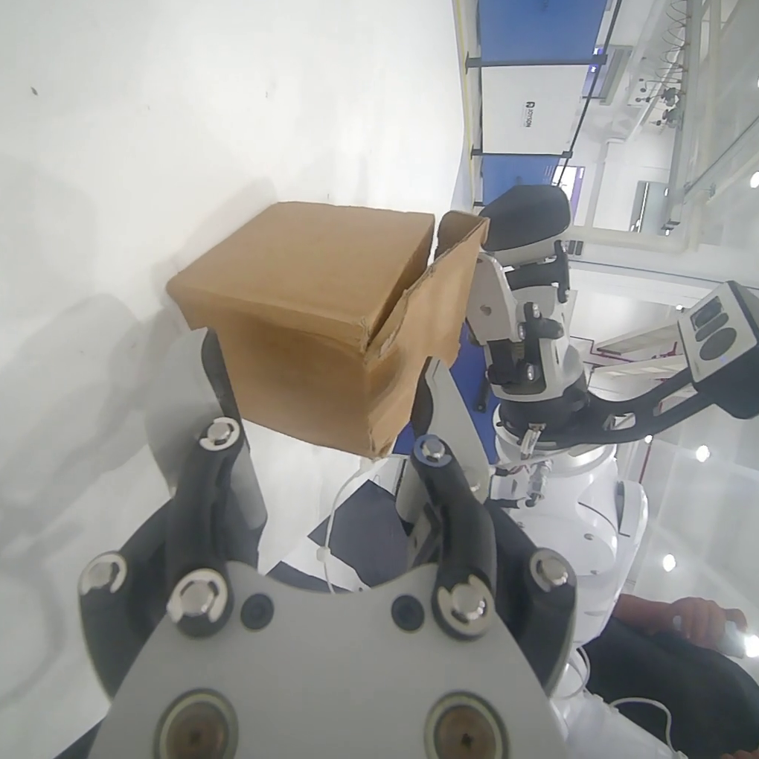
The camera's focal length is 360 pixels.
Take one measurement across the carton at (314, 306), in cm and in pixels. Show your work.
True size ≈ 10.4 cm
Edge pixels: (284, 433), (338, 206)
Size in pixels = √((338 - 284)² + (433 - 206)²) = 233 px
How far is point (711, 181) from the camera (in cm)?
433.0
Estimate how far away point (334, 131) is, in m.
0.219
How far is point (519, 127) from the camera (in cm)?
374.8
